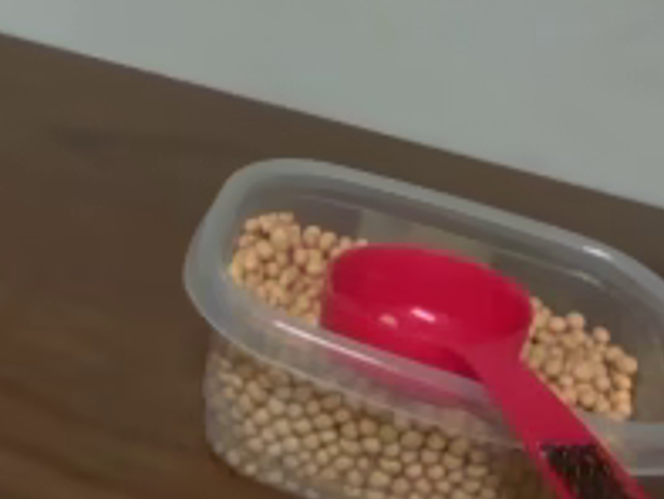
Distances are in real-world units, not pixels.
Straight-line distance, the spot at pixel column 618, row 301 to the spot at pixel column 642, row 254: 7.9 inches.
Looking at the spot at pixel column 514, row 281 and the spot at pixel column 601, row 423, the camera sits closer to the spot at pixel column 601, row 423.
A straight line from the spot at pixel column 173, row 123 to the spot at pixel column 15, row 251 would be 6.3 inches long.
